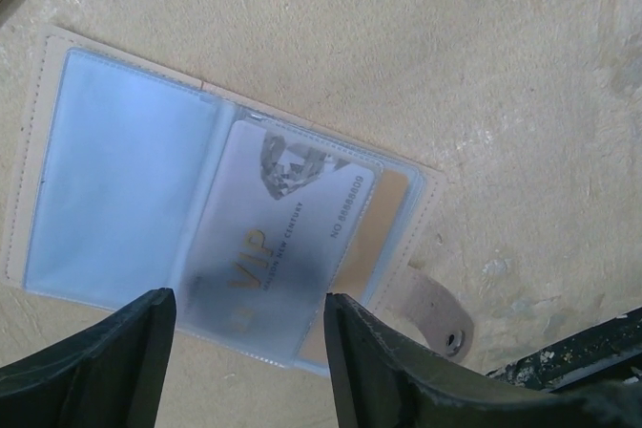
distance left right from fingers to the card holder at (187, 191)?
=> For the card holder at (187, 191): 2.4 centimetres to the left.
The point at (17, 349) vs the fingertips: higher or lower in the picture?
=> The point at (17, 349) is lower in the picture.
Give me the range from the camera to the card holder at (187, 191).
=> Depth: 15.5 centimetres.
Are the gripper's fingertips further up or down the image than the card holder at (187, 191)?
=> The gripper's fingertips are further down in the image.
